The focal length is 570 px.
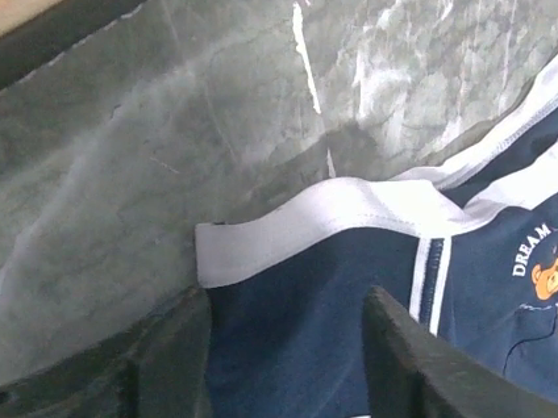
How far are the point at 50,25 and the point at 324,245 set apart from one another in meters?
0.092

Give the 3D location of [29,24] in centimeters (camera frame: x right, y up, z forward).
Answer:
(-3.2, 2.4, 7.5)

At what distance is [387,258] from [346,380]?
0.135ft

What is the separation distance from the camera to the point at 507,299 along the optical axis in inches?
7.31

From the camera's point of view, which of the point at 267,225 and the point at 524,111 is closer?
the point at 267,225

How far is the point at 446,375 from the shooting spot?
84mm

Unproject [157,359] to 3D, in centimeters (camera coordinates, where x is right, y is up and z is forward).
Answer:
(-2.3, -2.9, 11.0)

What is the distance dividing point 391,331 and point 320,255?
0.151 feet

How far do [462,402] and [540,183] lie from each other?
0.527ft

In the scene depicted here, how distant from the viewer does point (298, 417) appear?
0.534ft

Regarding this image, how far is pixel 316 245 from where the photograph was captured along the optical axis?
5.93 inches

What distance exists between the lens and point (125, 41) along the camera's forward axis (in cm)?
13.1

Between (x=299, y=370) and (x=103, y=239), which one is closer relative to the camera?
(x=103, y=239)

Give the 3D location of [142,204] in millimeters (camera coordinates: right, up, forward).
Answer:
(-33, 1, 139)

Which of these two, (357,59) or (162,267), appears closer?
(162,267)

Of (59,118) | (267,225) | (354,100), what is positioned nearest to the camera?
(59,118)

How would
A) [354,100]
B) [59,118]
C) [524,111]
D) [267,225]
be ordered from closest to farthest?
[59,118]
[267,225]
[354,100]
[524,111]

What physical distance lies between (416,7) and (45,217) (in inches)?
4.93

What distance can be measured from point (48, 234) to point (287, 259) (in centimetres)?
5.9

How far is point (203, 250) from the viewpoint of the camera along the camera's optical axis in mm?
149

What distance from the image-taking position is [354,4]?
6.46 inches

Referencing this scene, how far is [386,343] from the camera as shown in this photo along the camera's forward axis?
111mm

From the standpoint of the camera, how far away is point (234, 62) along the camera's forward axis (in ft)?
0.480
